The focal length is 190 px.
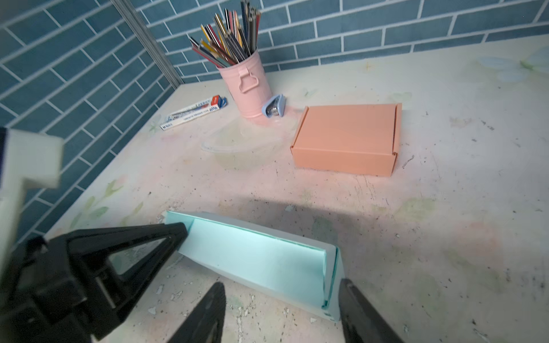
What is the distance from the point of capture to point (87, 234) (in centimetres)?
14.5

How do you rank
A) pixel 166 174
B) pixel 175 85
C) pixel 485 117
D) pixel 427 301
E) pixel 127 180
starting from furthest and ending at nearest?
pixel 175 85
pixel 127 180
pixel 166 174
pixel 485 117
pixel 427 301

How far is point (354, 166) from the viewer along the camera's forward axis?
0.291 metres

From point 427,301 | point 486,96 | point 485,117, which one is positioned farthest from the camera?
point 486,96

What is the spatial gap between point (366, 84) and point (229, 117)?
1.094ft

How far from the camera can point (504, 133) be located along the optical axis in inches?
10.67

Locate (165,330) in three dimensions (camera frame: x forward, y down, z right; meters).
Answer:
(0.255, 0.186, -0.151)

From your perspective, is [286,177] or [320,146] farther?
[286,177]

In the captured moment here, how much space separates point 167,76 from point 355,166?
31.04 inches

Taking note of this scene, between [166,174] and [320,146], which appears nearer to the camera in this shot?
[320,146]

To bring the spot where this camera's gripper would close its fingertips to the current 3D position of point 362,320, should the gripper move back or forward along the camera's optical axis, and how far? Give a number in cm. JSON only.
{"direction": "back", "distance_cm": 2.6}

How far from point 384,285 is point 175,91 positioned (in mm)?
822

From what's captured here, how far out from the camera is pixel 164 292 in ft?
0.933

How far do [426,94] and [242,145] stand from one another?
36.5 cm

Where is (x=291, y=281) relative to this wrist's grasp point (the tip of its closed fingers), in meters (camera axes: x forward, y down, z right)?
(0.050, 0.020, 0.010)

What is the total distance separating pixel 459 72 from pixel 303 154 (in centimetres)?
33.4

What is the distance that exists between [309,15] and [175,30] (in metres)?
0.435

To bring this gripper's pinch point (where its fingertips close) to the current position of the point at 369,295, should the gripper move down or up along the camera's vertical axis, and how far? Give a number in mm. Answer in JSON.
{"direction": "down", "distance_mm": 69}

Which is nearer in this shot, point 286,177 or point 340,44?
point 286,177

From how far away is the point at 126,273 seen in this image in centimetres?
16.7

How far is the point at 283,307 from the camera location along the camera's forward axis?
23.0cm

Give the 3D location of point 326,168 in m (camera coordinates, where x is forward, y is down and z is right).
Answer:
(0.316, -0.016, 0.077)

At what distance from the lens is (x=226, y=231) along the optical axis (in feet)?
0.574

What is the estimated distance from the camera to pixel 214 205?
35.1cm

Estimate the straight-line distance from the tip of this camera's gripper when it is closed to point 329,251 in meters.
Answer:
0.061

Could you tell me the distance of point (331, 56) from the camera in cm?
52.1

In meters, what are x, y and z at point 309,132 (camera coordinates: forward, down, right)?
(0.322, -0.073, 0.050)
